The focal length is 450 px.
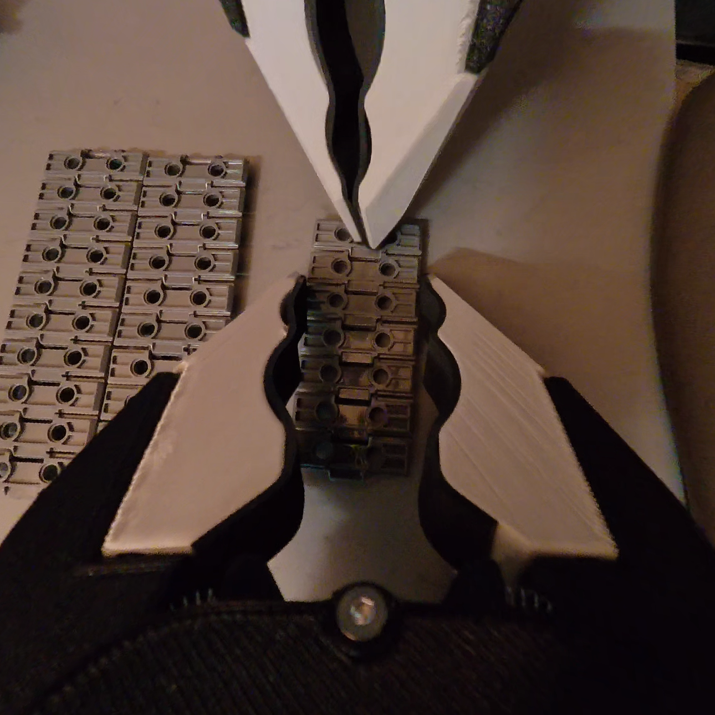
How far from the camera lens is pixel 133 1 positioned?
0.185m

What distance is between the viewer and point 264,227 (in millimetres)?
163

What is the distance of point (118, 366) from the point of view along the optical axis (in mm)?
149

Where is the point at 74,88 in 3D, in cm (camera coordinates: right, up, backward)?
(-11.6, 11.1, -17.9)

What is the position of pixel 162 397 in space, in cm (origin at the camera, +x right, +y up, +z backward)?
(-3.8, -0.7, -8.9)

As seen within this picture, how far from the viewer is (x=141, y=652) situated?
0.052 m

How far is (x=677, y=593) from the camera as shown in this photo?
59 mm

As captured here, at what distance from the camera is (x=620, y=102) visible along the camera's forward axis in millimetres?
161

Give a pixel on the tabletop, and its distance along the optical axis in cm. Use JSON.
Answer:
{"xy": [160, 40], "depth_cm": 18.0}

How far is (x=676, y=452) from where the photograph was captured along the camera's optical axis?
140 mm

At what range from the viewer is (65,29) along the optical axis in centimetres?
18.5

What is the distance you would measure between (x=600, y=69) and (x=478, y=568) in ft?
0.628

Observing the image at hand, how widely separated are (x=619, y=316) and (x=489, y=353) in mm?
77
